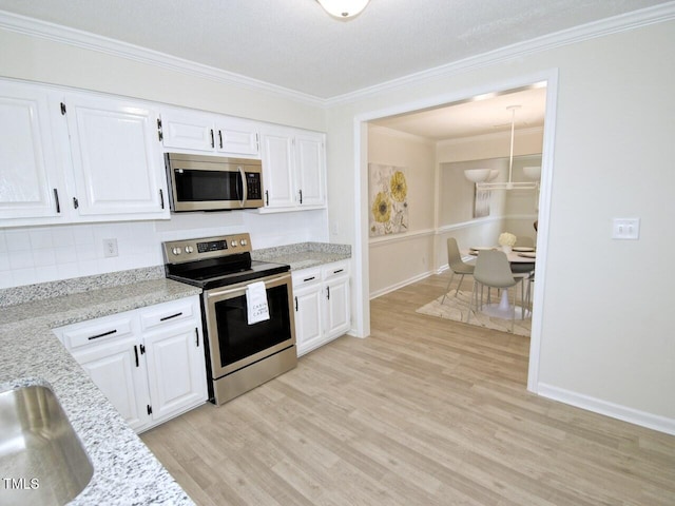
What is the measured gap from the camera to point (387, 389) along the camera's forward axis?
2.69 m

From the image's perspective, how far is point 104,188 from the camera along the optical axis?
2160 millimetres

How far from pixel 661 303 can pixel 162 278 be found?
11.0 feet

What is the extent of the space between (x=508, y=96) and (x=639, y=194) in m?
1.79

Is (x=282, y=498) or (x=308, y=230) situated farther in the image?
(x=308, y=230)

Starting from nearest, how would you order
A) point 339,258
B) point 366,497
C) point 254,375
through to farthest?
point 366,497, point 254,375, point 339,258

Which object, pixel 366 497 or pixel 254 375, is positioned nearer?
pixel 366 497

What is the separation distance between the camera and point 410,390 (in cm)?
267

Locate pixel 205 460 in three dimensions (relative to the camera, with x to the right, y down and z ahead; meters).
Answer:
(-0.77, 1.21, 2.00)

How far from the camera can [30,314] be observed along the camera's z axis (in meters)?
1.86

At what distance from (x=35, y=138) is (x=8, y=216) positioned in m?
0.45

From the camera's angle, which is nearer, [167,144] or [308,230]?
[167,144]

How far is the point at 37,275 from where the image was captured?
2.17 metres

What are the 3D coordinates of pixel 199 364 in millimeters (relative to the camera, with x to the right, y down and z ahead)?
(-967, 782, 2404)

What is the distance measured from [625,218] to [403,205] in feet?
11.4

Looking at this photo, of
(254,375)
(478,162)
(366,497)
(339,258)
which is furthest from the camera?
(478,162)

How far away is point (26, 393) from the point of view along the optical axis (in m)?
1.05

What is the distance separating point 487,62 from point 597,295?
5.94 ft

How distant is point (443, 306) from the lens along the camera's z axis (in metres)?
4.61

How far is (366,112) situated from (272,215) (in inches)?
53.9

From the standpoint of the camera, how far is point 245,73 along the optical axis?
8.89ft

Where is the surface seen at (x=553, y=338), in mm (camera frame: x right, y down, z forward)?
(1562, 623, 2479)

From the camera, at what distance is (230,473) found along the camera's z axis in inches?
74.7
